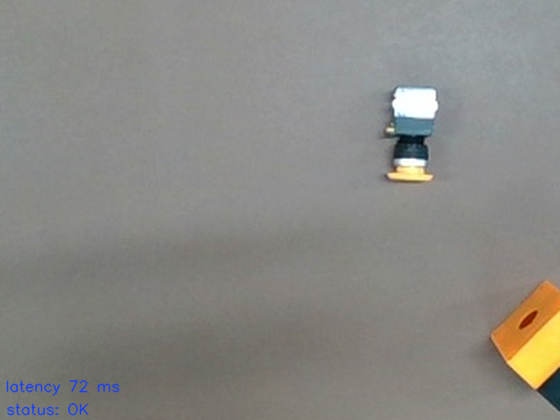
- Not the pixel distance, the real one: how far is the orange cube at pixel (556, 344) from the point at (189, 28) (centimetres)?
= 40.1
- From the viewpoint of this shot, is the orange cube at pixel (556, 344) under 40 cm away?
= no
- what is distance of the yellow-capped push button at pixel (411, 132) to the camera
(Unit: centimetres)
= 56.8
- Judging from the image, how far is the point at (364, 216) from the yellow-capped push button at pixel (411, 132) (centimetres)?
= 8.8
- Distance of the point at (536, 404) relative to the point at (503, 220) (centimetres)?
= 17.3
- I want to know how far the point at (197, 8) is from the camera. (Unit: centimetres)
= 60.2
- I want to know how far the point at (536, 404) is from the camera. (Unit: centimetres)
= 61.3
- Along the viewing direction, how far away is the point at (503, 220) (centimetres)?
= 59.5
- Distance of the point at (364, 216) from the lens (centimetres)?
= 60.9
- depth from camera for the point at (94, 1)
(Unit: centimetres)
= 61.2
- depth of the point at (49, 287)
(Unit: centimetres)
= 65.0
